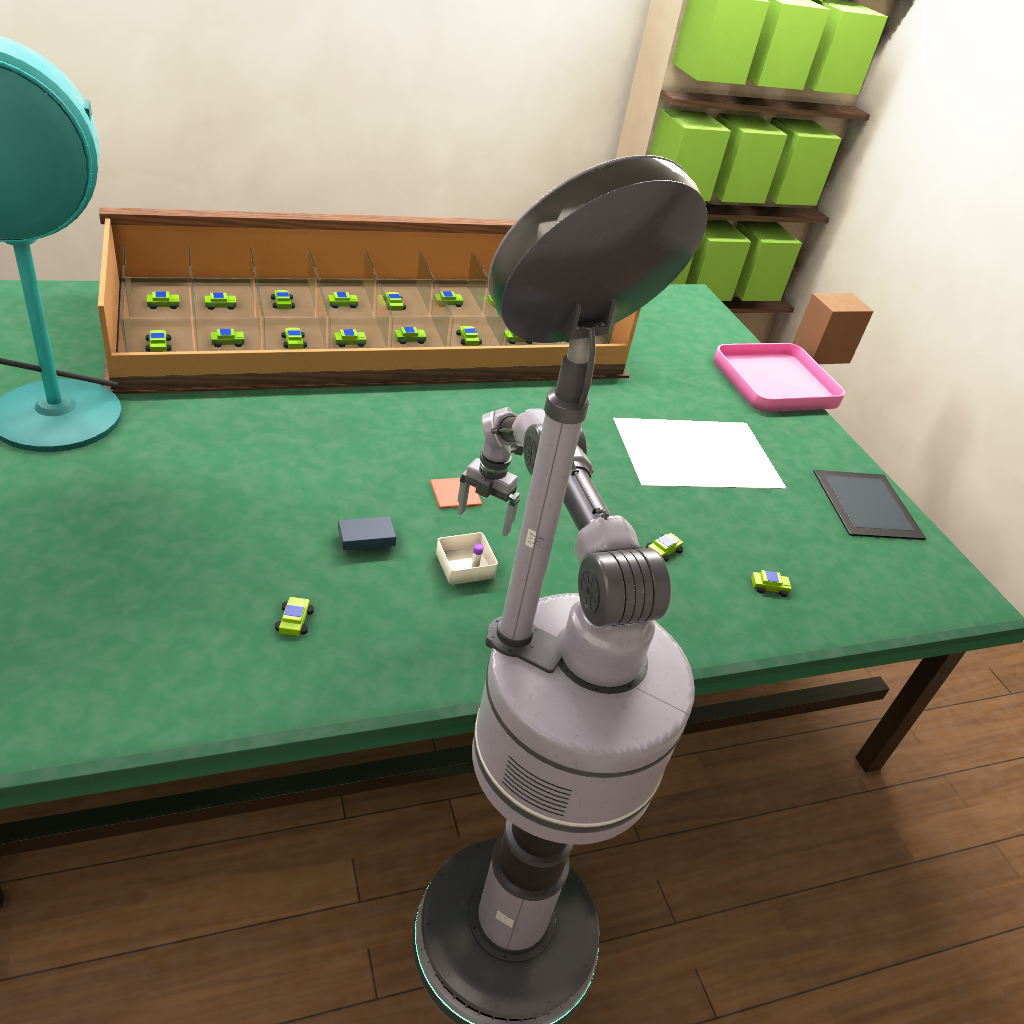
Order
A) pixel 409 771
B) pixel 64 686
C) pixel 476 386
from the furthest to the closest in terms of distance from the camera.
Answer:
pixel 476 386, pixel 409 771, pixel 64 686

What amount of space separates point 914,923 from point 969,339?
7.405ft

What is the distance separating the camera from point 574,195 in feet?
3.03

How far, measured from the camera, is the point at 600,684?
141.1cm

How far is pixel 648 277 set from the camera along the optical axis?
1.07 meters

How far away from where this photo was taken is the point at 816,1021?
2.20 metres

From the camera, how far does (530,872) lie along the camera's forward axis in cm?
174.4

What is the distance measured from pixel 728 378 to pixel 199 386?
1754mm

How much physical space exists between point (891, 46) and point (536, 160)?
160.4 centimetres

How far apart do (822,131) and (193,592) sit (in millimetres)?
3400

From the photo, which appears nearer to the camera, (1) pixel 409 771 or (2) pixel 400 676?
(2) pixel 400 676

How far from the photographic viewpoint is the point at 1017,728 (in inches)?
120.64

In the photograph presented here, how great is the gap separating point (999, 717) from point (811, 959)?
128.4cm

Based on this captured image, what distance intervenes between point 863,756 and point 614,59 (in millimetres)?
3105

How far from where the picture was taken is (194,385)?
2557 mm

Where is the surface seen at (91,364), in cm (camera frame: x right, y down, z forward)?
(-123.3, -43.2, 258.4)

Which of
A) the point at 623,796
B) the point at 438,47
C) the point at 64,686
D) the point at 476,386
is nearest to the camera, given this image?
the point at 623,796

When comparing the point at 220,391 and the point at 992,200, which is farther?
the point at 992,200

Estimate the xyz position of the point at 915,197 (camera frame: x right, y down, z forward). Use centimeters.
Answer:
(171.7, -133.8, 375.0)

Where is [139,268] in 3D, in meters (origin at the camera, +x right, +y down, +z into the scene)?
(-1.206, -0.789, 2.854)

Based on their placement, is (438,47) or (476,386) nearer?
(476,386)

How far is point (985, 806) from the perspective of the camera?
2788 millimetres

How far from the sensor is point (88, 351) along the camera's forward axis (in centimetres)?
263.3
